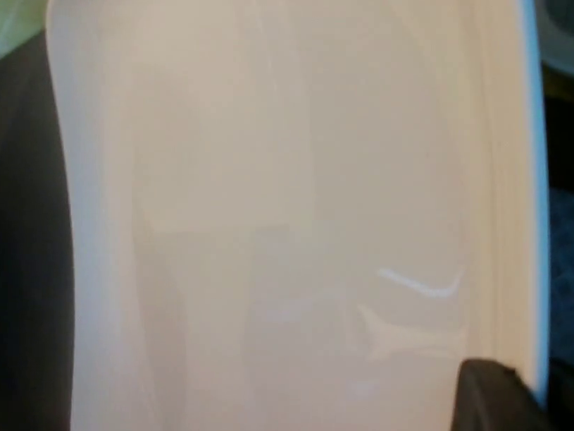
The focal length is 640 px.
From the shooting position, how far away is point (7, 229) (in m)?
0.36

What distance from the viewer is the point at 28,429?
342 mm

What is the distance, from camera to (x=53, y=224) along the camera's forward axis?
1.196 feet

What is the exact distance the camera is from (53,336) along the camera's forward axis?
0.35m

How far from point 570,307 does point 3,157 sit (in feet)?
1.00

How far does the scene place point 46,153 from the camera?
0.36 m

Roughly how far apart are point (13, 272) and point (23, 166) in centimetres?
6.0

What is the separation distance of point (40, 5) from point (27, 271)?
0.17 metres

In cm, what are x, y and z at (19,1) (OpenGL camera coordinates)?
(-16.6, 13.3, -40.1)

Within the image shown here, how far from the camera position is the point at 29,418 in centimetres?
34.3

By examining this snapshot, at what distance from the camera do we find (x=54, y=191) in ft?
1.20

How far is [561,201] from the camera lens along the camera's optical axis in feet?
1.01

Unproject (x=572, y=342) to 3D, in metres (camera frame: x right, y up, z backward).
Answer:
(0.132, -0.059, -0.296)

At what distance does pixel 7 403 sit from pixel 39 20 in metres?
0.23

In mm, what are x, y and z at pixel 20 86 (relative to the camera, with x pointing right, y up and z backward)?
(-148, 71, -357)

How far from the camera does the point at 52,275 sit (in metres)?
0.36
